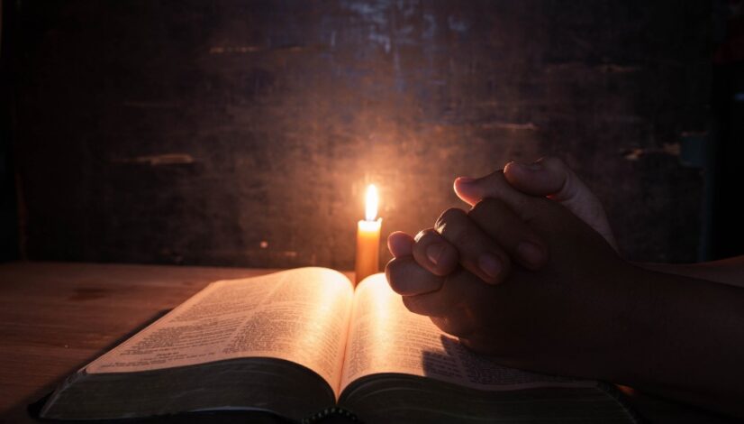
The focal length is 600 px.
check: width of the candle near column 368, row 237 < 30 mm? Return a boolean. True
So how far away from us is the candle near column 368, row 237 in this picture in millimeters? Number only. 347
